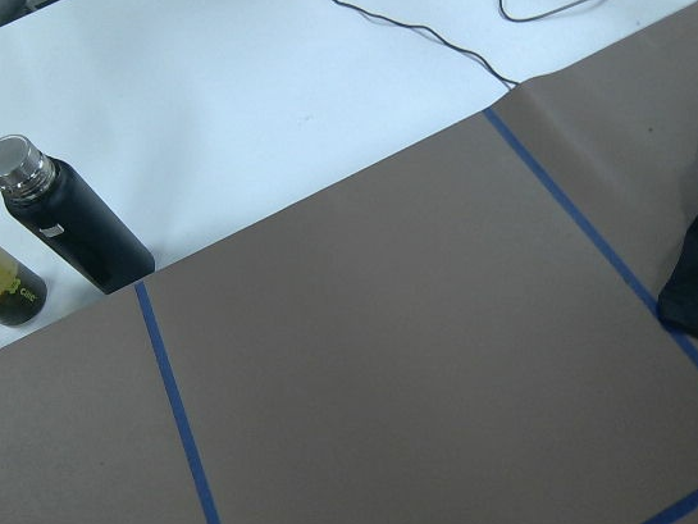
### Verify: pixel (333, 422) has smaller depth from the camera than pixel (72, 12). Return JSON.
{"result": true}

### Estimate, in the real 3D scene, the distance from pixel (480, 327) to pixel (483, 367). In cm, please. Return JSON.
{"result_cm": 3.4}

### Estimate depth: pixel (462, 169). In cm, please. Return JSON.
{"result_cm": 56.3}

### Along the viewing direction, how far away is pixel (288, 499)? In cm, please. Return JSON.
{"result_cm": 44.6}

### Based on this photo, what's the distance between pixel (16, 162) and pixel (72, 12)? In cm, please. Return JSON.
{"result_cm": 51.3}

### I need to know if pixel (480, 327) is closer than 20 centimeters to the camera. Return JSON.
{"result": false}

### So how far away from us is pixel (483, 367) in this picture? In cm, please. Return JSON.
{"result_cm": 47.0}

